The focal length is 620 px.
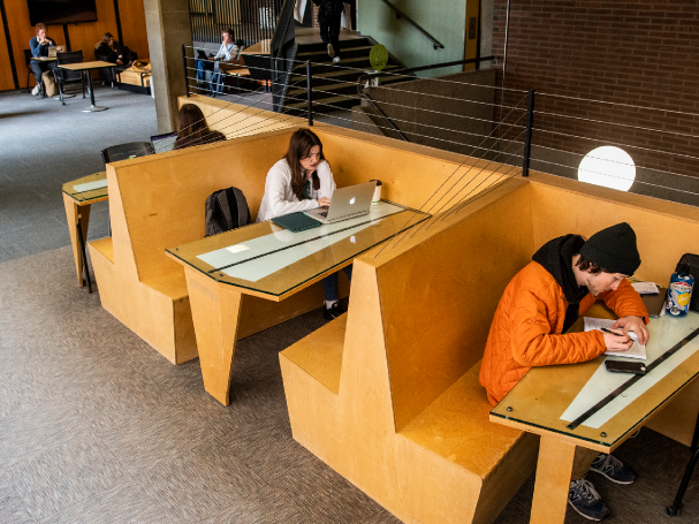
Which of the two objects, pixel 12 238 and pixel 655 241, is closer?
pixel 655 241

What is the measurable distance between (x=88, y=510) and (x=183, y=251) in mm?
1246

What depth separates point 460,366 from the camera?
2.75 meters

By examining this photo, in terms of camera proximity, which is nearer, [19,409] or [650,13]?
[19,409]

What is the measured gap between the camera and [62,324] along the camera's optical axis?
4.21m

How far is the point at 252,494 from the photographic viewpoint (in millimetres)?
2771

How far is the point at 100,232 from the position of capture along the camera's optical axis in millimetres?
5662

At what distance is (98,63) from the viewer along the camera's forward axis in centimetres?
1116

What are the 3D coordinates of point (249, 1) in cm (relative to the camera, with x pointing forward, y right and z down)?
(1078, -170, -446)

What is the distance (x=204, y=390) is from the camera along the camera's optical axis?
11.5 feet

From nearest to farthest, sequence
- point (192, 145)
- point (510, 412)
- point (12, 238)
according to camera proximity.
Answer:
1. point (510, 412)
2. point (192, 145)
3. point (12, 238)

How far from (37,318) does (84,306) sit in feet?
0.95

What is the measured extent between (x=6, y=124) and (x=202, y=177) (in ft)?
24.7

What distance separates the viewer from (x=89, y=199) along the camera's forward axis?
411cm

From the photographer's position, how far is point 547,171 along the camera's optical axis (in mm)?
7569

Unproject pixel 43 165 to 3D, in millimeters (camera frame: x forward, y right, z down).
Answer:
(7741, -3665, -1162)

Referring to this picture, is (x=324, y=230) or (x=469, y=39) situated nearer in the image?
(x=324, y=230)

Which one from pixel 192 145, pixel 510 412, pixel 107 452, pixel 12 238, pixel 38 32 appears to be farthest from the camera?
pixel 38 32

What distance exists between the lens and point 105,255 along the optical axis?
411cm

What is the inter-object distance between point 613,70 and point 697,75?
90 centimetres

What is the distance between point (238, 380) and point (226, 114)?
258 centimetres

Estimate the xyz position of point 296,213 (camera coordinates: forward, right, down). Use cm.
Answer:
(370, -31, -29)

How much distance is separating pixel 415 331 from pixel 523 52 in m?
6.07
